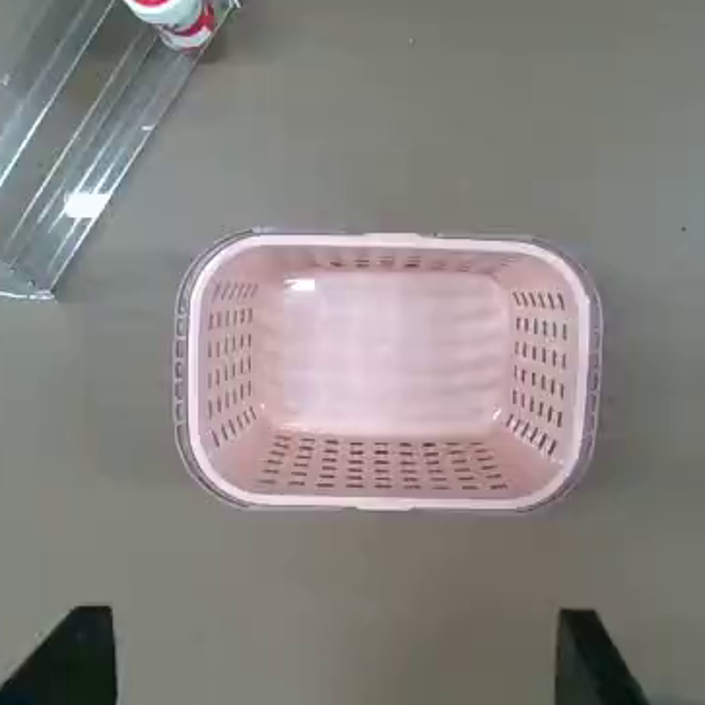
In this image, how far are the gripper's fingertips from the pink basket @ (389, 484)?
About 42.6 cm
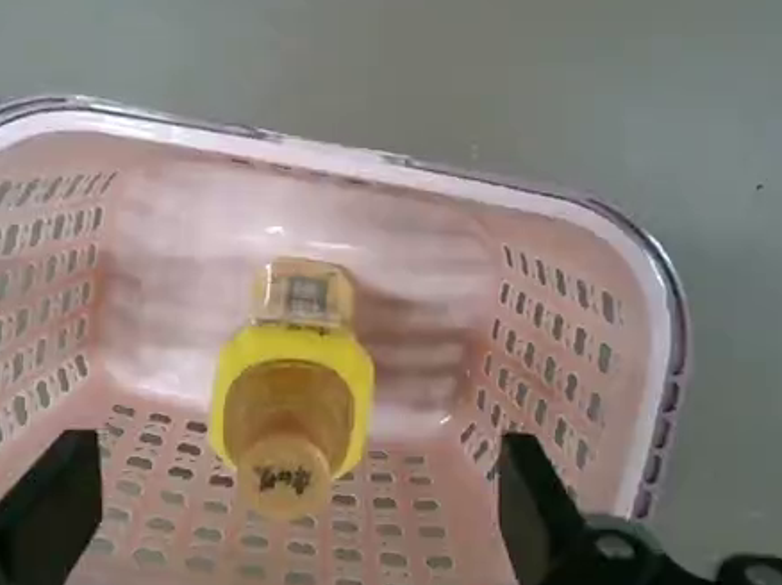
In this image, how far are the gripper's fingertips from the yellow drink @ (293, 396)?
About 8.2 cm
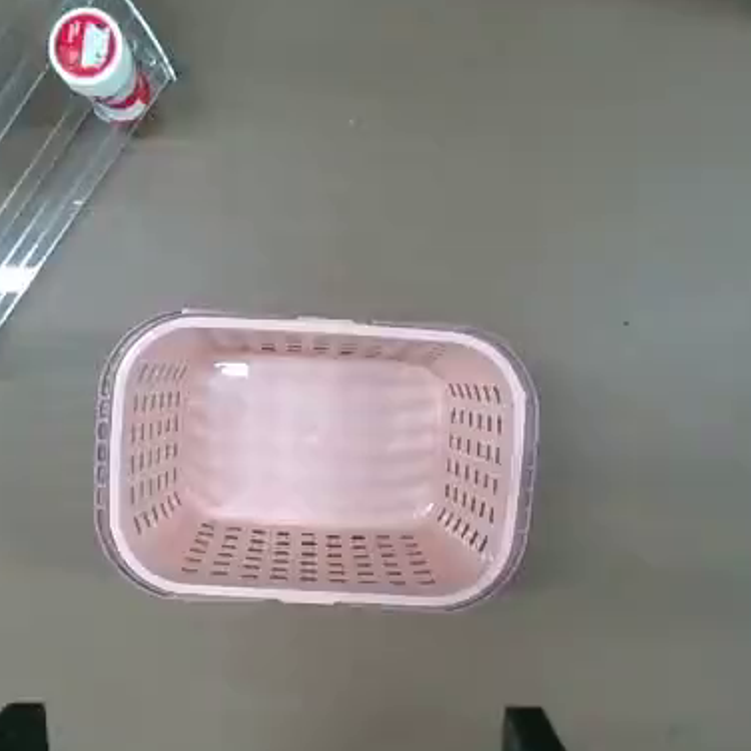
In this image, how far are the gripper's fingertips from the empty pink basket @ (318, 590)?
About 40.0 cm
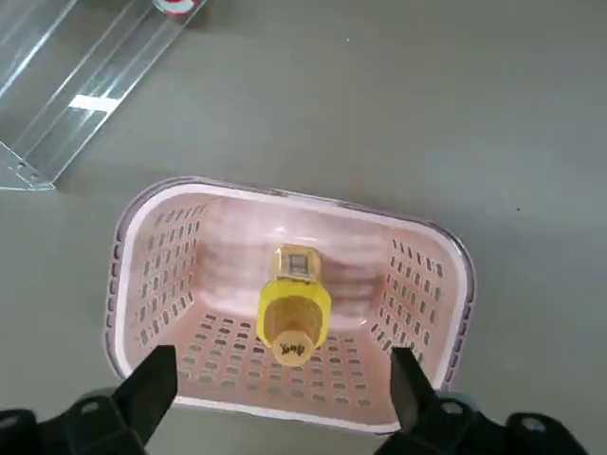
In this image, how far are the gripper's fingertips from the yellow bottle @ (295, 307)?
About 13.2 cm
